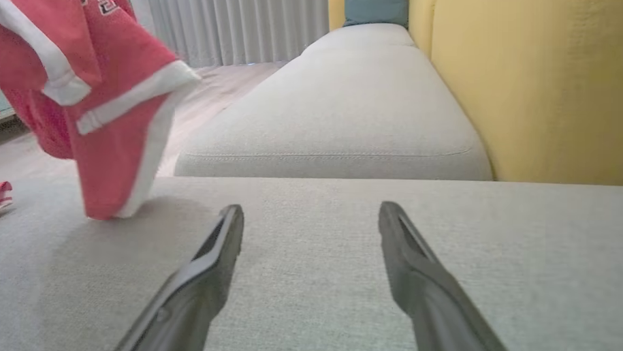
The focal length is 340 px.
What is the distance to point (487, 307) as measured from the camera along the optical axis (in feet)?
0.637

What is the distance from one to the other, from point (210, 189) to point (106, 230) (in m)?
0.110

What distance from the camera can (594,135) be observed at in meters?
0.403

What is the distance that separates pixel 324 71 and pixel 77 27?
0.782m

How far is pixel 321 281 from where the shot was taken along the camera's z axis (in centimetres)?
22.2

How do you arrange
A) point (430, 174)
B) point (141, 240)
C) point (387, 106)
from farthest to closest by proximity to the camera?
1. point (387, 106)
2. point (430, 174)
3. point (141, 240)

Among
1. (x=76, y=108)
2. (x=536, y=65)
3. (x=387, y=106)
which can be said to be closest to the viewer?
(x=76, y=108)

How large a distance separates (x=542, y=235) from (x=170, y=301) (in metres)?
0.275

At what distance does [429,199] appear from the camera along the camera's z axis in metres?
0.317

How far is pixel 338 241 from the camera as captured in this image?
0.859 feet

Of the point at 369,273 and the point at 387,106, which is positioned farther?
the point at 387,106

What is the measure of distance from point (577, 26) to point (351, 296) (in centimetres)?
40.0

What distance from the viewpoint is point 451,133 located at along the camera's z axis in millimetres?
551

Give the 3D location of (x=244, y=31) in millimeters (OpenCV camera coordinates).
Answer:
(-720, -1532, 3614)

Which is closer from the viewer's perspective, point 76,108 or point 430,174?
point 76,108

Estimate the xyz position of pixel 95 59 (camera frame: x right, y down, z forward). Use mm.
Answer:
(-147, -79, 226)

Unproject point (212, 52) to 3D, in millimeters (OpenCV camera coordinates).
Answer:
(-1111, -1369, 3771)

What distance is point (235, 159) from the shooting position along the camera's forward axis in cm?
57.2

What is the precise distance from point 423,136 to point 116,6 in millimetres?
440

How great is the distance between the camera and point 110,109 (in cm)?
26.3

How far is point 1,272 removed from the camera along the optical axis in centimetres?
26.5

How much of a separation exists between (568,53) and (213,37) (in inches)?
150.73

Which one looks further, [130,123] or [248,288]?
[130,123]
